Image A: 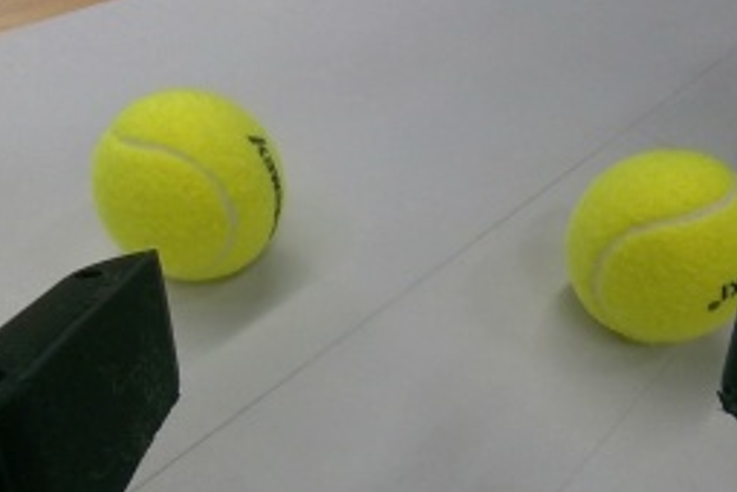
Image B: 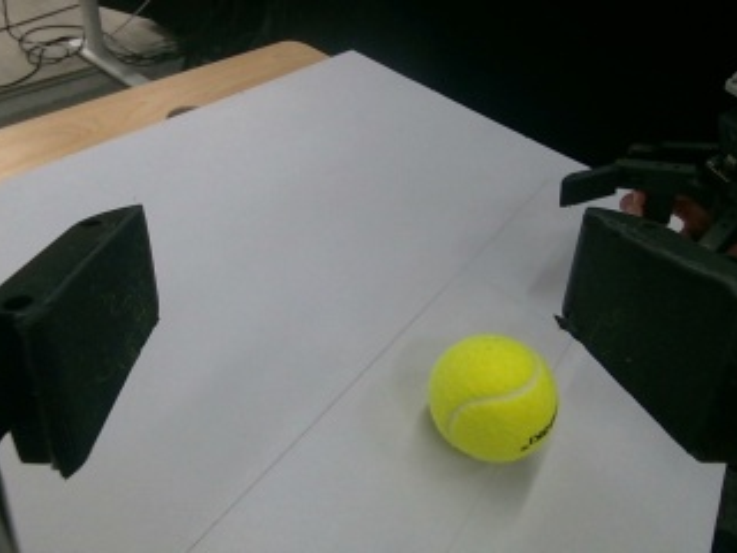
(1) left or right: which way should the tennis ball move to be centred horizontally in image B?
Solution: left
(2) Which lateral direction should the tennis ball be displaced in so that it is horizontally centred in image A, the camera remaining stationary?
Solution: right
